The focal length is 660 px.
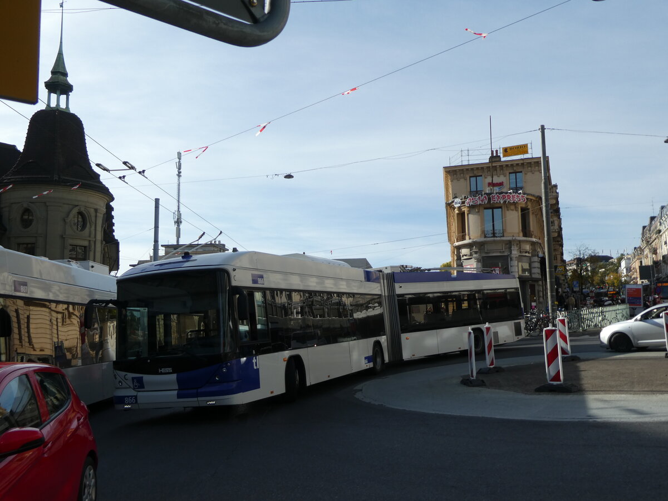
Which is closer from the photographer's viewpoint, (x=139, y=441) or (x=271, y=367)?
(x=139, y=441)

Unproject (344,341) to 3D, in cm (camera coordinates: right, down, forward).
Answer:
(27, 224, 1630)

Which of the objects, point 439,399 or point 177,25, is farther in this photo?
point 439,399

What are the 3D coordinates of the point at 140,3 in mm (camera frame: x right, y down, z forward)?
(-651, -832, 2225)

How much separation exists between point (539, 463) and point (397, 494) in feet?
5.89

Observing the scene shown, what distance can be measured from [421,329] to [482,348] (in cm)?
386

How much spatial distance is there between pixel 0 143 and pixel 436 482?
49956 millimetres

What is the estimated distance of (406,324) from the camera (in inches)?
826

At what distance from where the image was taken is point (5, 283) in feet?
34.8

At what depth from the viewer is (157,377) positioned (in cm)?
1107

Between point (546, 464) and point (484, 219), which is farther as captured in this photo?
point (484, 219)

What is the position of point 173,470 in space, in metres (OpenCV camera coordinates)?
(-1.80, 2.47, 7.43)

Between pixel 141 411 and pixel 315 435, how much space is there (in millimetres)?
6179

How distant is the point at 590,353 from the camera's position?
20609 millimetres

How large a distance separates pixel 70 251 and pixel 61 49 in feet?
45.7

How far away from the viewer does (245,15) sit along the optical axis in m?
2.55

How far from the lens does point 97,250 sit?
44625 mm

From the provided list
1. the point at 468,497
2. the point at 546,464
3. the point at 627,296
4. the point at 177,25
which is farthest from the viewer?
the point at 627,296

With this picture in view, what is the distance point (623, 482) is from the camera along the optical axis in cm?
586

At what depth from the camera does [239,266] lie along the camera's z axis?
11906 mm

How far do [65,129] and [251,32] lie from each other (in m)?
46.7

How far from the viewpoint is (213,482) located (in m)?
6.65

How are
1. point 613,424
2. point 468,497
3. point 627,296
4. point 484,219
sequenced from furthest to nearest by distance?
point 484,219 > point 627,296 > point 613,424 > point 468,497
